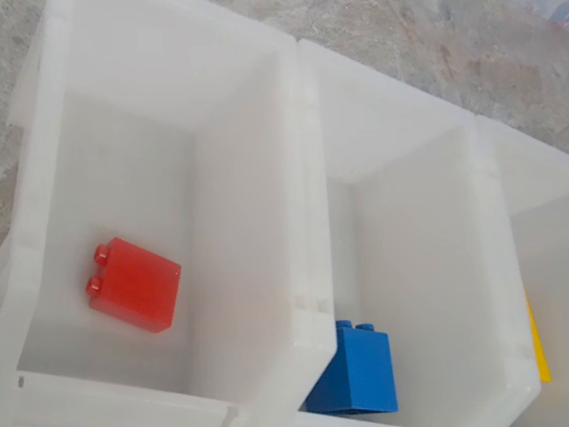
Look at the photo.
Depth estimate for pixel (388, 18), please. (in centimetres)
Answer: 49.7 cm.
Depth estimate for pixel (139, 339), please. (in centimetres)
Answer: 25.3 cm.
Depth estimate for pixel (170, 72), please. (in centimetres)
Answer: 27.2 cm.
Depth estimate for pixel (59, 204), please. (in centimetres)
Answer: 24.9 cm.
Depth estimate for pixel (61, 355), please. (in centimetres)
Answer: 22.4 cm.
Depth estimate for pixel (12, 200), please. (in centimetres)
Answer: 23.5 cm.
